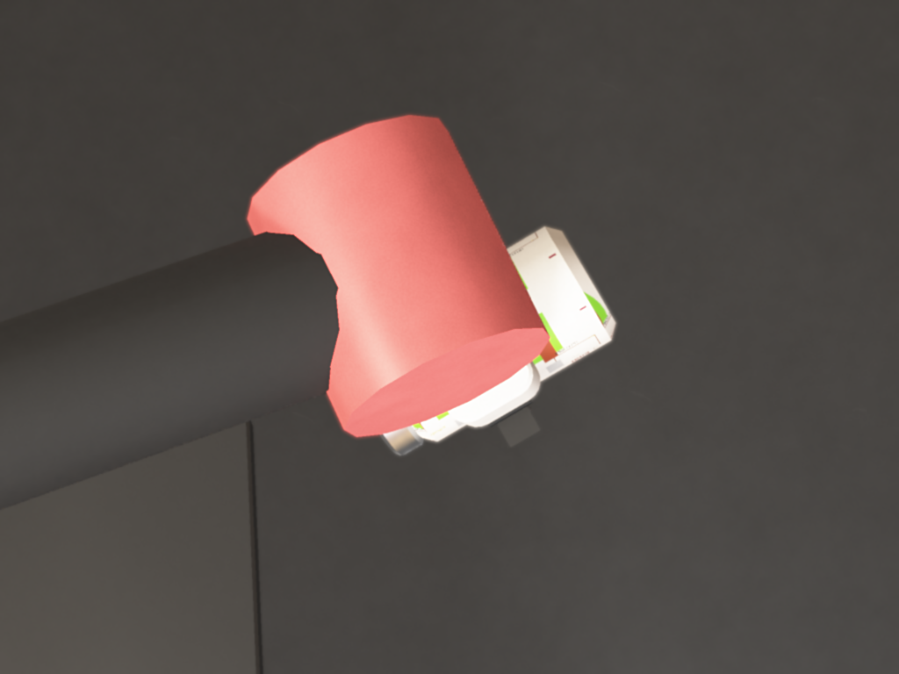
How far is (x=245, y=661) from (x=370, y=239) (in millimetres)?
453

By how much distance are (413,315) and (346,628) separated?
121.7 centimetres

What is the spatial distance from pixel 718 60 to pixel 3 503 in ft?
4.77

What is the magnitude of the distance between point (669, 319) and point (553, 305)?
1049 mm

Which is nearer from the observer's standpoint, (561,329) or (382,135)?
(382,135)

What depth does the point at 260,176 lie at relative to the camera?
2013 mm

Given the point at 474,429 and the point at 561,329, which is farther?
the point at 474,429

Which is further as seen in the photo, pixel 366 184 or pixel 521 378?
pixel 521 378

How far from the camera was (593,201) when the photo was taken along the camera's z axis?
2007 millimetres

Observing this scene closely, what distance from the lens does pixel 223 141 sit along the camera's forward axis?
202.3 centimetres

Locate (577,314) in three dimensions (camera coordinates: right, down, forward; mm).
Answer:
(60, -10, 938)

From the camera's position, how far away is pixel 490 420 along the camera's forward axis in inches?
35.31

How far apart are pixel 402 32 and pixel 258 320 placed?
138.8 cm

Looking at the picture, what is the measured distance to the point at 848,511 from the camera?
1917 mm

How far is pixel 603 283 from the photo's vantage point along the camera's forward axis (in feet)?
6.50

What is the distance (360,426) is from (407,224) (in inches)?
3.14

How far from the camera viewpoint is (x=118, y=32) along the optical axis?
2058 mm

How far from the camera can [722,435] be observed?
6.358 ft

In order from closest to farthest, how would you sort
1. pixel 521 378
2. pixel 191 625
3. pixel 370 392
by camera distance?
1. pixel 370 392
2. pixel 521 378
3. pixel 191 625

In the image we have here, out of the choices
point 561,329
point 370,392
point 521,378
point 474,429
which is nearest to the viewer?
point 370,392

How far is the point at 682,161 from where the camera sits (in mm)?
2020

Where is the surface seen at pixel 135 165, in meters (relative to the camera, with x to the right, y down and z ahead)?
(-0.315, -0.172, 2.015)

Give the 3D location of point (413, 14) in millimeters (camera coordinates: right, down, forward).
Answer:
(-37, -331, 2065)
